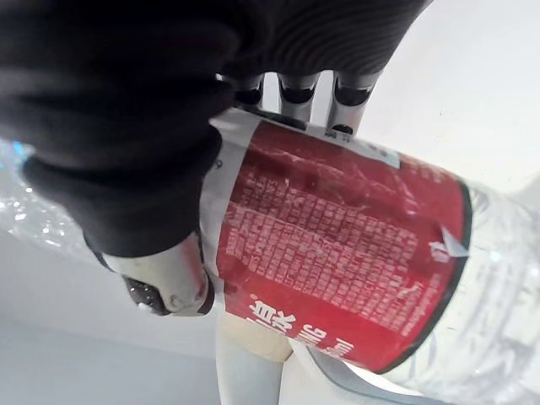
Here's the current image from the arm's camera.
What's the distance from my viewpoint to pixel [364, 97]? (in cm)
Depth: 11.2 cm.
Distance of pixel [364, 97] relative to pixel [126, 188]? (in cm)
Just about 10.6 cm.
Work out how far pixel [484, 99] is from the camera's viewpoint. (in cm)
About 22.3 cm from the camera.
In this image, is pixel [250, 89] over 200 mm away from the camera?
no
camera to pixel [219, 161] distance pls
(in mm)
It's about 80 mm away.
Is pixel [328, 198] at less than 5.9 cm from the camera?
no
